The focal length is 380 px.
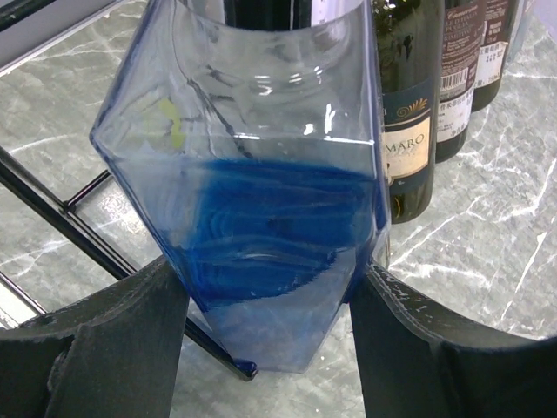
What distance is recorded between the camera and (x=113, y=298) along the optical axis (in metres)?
0.09

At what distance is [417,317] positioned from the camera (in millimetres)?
81

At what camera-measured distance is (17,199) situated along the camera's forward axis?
0.28 m

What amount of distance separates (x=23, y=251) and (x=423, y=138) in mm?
306

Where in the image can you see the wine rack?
[8, 166]

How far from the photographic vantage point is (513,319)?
42.4cm

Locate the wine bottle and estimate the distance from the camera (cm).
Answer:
(407, 111), 24.8 cm

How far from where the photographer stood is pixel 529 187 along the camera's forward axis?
0.47 metres

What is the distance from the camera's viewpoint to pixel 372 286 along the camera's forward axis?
107 mm

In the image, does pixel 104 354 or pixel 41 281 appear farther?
pixel 41 281

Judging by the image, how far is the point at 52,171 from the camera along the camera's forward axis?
11.68 inches

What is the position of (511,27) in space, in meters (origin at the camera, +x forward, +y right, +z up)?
(0.347, 0.220, 0.171)

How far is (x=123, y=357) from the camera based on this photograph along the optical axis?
0.08m

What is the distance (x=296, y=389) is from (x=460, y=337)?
0.964 ft

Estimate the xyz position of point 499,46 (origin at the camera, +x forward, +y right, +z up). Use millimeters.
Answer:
(350, 210, 154)

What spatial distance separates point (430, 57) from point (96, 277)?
0.29 metres

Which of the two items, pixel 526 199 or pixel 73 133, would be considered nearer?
pixel 73 133

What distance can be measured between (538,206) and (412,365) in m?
0.51

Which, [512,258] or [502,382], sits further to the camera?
[512,258]
